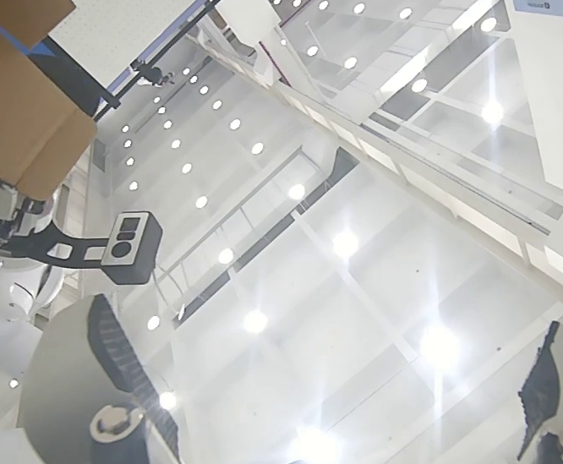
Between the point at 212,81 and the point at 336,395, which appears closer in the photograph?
the point at 336,395

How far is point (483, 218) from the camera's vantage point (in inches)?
205.34

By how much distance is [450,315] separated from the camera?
5.386 meters

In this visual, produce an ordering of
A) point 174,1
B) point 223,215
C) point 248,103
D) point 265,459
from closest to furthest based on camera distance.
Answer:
point 174,1
point 265,459
point 223,215
point 248,103

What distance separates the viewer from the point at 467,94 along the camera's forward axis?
662.7cm

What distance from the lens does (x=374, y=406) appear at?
5081mm

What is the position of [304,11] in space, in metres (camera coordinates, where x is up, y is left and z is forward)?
(4.585, -0.520, 9.297)

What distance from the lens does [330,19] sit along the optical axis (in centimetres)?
896.4

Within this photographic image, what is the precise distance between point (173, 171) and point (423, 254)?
575.7cm

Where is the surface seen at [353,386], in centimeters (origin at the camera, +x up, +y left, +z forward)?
(-214.2, -98.5, 534.6)

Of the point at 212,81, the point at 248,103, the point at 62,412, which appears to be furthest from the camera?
the point at 212,81

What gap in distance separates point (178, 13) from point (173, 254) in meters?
5.812

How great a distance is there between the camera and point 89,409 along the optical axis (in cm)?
8.2

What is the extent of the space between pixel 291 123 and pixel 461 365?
224.76 inches

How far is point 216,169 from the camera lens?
28.913ft

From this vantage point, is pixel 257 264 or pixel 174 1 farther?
pixel 257 264

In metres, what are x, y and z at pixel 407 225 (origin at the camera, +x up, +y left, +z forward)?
(0.132, -2.035, 6.478)

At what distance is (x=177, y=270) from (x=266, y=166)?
2602mm

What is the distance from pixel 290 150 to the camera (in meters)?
8.166

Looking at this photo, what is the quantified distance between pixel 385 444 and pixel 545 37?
15.329ft

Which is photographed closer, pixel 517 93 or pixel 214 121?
pixel 517 93

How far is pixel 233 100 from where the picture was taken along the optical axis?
9.622 metres

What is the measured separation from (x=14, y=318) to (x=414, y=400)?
17.406ft
